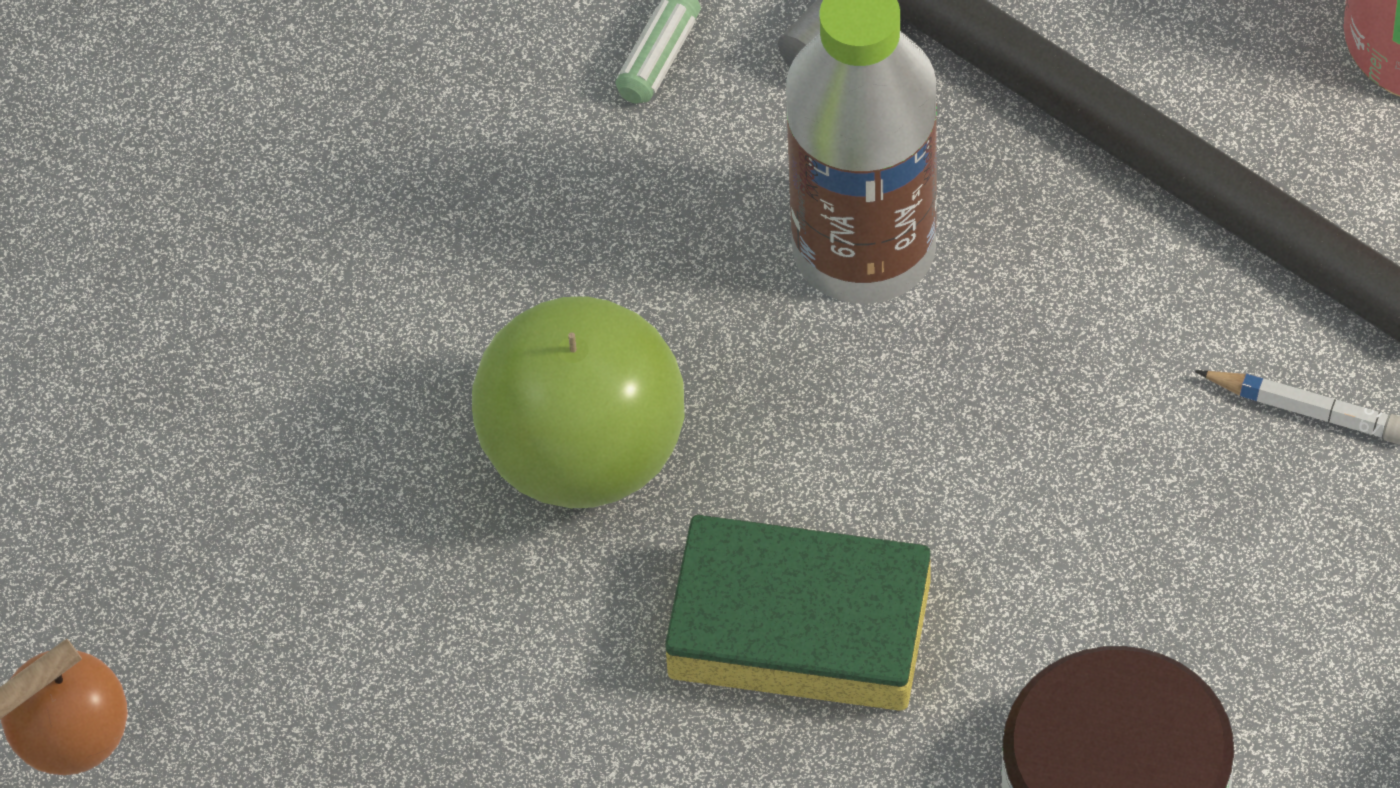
Q1. Say the depth of the bottle at pixel (862, 154). No need to be exact.
A1. I'd estimate 2.2m.

Q2. How far off is the surface at (15, 710) from whoever took this picture? No need to be exact.
A2. 1.9m from the camera.

Q3. Distance of the sponge at pixel (798, 612) relative to the ball at pixel (69, 719)? No need to be exact.
A3. Roughly 0.3m.

Q4. Can you tell if the ball at pixel (69, 719) is more than 4.6m away from the camera? (Y/N)
A4. N

